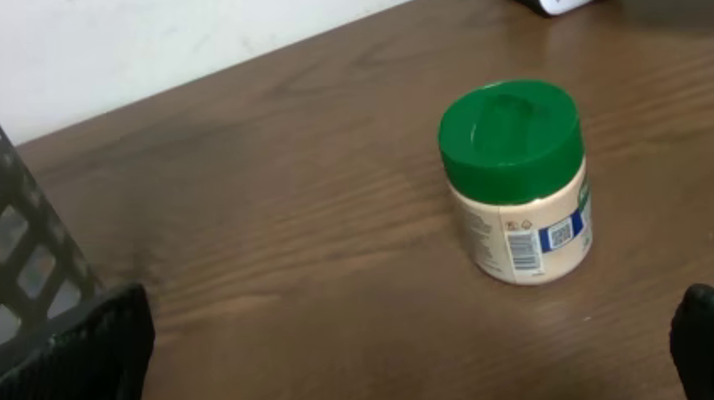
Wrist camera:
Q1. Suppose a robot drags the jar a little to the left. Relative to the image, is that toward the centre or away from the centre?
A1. toward the centre

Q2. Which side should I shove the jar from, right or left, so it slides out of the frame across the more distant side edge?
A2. right

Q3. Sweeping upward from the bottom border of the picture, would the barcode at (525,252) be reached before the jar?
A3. yes

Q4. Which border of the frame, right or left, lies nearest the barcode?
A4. right

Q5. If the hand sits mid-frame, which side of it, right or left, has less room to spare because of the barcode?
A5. right

